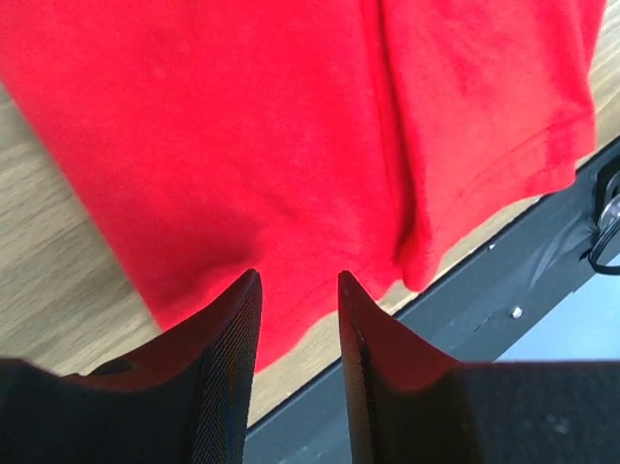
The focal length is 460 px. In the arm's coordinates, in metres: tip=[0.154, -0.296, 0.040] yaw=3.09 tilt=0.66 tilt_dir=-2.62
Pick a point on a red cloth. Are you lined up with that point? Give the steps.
Red cloth: pixel (301, 109)
Spot straight below the gripper: (264, 248)
Error right in the picture ≈ 0.017 m
Error up in the picture ≈ 0.047 m
Picture right, in the arm's axes = (cos(yaw), sin(yaw)) = (cos(3.09), sin(3.09)) = (-0.999, 0.052)
Picture up, in the arm's axes = (-sin(yaw), cos(yaw)) = (-0.052, -0.999)
Move = error right × picture right + error up × picture up = 0.017 × (-0.999, 0.052) + 0.047 × (-0.052, -0.999) = (-0.019, -0.046) m
Target = tip + move = (0.154, -0.296) + (-0.019, -0.046) = (0.135, -0.342) m
Length of the move = √((-0.019)² + (-0.046)²) = 0.050 m
Lined up (within 0.02 m)? 0.050 ≥ 0.02, so no
